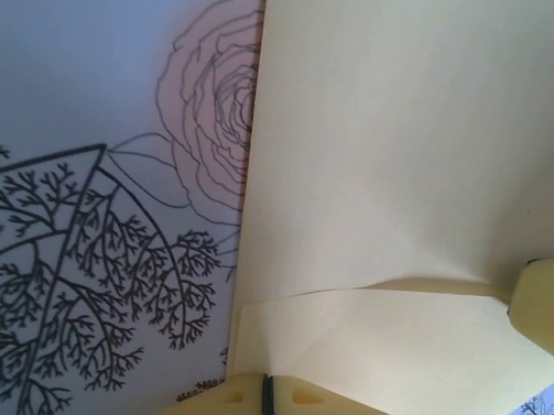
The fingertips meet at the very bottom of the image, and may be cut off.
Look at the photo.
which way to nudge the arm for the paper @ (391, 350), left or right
right

